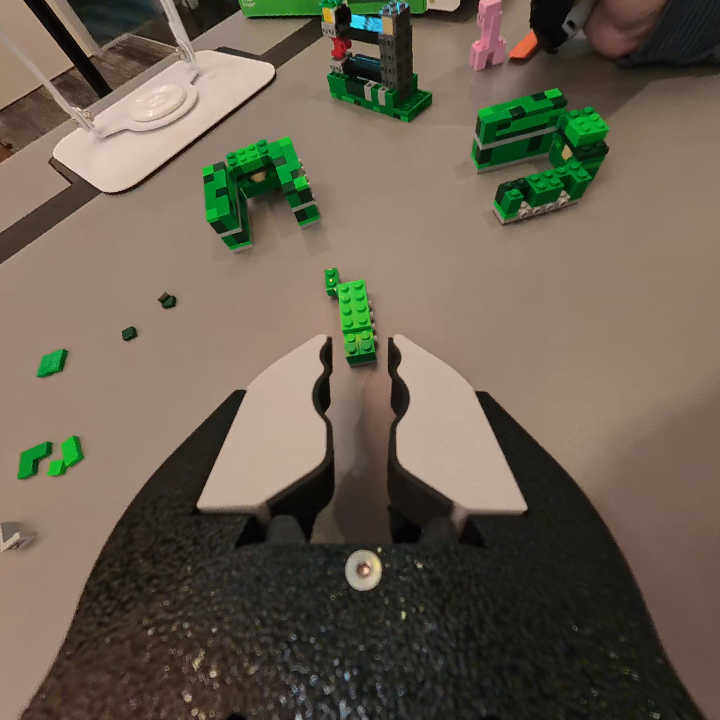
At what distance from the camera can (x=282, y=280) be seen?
20.4cm

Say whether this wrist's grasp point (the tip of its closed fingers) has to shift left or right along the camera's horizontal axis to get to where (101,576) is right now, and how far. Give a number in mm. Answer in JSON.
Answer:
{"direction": "left", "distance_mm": 45}

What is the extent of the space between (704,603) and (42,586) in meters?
0.278

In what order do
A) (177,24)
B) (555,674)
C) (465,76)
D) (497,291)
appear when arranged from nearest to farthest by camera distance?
(555,674)
(497,291)
(465,76)
(177,24)

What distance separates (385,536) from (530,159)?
254 millimetres

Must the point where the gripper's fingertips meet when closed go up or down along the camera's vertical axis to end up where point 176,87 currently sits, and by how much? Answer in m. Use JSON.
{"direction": "up", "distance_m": 0.290}

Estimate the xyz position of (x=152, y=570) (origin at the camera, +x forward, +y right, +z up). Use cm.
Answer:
(5.3, -3.6, -3.7)

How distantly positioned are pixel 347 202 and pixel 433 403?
0.626 ft

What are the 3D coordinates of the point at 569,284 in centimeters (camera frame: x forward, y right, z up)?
(16.8, 11.6, 4.2)

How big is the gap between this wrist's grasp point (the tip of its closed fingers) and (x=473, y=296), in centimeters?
7.7

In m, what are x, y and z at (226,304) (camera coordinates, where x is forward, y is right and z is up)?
(0.203, -0.090, 0.037)

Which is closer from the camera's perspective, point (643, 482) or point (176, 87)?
point (643, 482)

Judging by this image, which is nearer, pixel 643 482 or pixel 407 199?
pixel 643 482

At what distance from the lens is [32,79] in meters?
2.319

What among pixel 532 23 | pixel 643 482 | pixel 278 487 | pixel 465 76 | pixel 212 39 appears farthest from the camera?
pixel 212 39

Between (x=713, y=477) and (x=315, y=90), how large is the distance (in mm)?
408

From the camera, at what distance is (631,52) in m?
0.227

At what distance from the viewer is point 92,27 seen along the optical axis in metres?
2.493

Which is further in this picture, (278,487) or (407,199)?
(407,199)

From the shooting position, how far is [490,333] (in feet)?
0.536

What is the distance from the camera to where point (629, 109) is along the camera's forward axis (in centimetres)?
21.6

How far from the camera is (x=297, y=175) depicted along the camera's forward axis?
0.194m

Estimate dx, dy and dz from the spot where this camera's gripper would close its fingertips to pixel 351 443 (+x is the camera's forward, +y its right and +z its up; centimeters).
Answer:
(0.7, -0.5, -5.1)

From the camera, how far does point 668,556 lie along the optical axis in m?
0.114

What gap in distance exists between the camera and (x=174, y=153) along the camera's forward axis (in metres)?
0.290

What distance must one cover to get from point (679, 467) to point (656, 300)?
83 mm

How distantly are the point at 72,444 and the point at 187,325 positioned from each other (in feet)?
0.297
